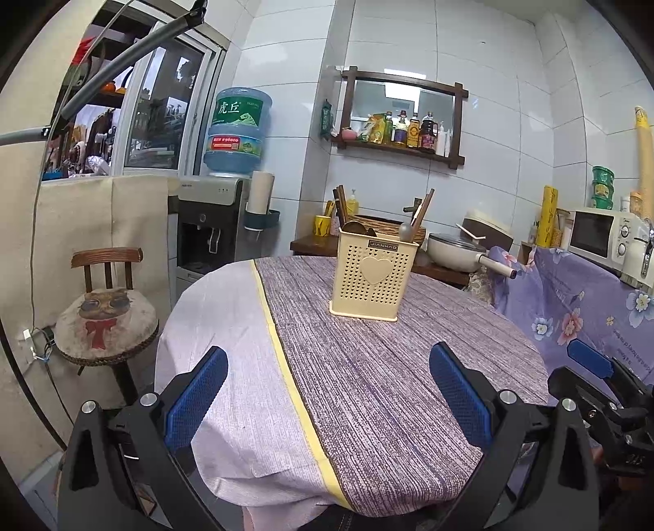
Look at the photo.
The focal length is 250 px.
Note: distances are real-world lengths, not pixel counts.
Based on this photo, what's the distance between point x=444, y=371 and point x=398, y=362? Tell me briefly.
Point x=444, y=371 and point x=398, y=362 sit about 26.6 cm from each other.
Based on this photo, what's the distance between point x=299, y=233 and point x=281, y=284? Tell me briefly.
Point x=299, y=233 and point x=281, y=284 sit about 65.1 cm from each other.
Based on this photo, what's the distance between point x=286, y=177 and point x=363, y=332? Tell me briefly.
Point x=286, y=177 and point x=363, y=332 sit about 88.1 cm from each other.
